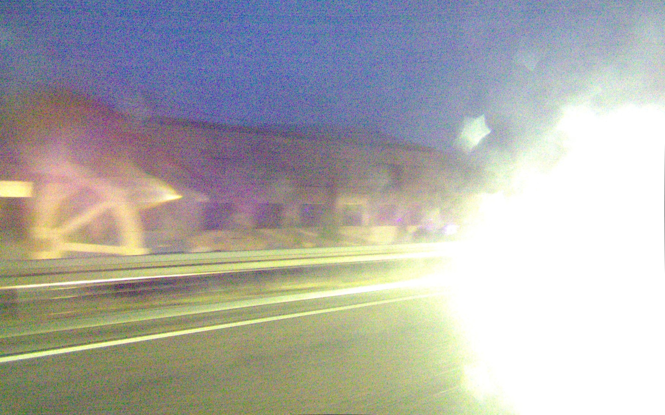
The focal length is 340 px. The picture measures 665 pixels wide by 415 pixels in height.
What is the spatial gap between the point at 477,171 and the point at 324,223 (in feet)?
124

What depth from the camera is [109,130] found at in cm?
2901

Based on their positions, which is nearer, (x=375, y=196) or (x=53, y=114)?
(x=53, y=114)

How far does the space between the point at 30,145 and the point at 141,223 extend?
9.66 meters

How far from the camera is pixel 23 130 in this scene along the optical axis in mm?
26244

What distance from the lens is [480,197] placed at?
50.6m

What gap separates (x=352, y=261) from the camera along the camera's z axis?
6847mm

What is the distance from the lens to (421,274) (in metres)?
7.93

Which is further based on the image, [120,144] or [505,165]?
[505,165]

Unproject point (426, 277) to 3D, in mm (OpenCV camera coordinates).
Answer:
(2109, 1502, 7886)

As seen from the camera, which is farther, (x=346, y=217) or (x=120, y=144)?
(x=346, y=217)

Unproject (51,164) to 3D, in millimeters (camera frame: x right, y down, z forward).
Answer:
(-22743, -3481, 27366)

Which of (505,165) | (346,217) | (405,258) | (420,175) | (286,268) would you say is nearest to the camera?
(286,268)

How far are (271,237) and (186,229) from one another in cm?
827

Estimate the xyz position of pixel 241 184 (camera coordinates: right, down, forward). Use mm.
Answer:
(-9443, -2507, 34320)

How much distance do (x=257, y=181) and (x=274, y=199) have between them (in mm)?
2541

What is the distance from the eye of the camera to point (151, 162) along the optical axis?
100ft

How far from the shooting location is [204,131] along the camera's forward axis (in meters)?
32.5

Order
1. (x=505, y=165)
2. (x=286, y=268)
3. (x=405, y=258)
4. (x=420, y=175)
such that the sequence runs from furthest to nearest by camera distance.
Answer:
(x=505, y=165)
(x=420, y=175)
(x=405, y=258)
(x=286, y=268)

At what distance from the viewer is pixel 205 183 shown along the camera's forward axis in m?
32.7

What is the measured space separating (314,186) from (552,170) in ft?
148

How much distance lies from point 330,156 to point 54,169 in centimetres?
2500

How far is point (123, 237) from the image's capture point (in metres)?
29.8
